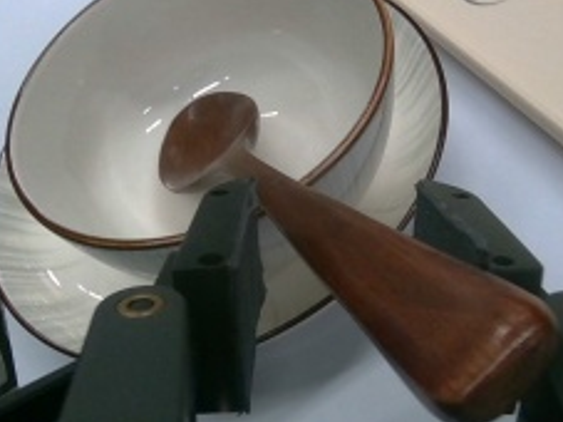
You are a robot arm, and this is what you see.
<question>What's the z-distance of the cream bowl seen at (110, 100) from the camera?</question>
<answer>7.9 inches</answer>
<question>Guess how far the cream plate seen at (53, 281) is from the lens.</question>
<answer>7.7 inches</answer>
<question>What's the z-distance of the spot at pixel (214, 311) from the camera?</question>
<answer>3.2 inches</answer>
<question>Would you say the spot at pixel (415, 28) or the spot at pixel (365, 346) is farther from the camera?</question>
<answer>the spot at pixel (415, 28)</answer>
